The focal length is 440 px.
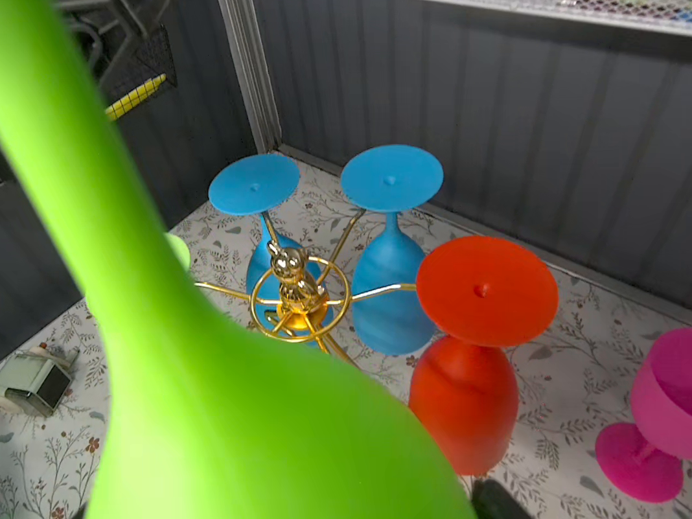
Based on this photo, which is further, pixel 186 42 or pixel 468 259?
pixel 186 42

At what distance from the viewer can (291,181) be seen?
1.138 feet

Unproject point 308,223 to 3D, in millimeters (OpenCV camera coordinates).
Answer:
(-72, -61, 774)

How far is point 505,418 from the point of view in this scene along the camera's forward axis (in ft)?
1.04

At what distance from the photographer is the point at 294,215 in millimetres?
791

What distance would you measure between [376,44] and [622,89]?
334 mm

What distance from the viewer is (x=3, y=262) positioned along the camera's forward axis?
639 mm

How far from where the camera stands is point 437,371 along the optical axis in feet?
1.04

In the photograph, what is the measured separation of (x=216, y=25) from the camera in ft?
2.56

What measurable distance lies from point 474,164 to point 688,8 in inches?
14.34

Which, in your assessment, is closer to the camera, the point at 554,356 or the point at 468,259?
the point at 468,259

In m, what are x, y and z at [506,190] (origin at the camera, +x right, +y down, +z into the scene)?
(0.239, -0.099, 0.687)

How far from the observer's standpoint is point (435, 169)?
0.33 metres

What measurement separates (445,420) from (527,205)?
0.46m

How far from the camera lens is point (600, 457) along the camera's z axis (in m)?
0.48

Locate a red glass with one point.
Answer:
[466,396]

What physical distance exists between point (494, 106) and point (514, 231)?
0.20 m

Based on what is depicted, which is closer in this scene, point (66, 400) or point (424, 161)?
point (424, 161)
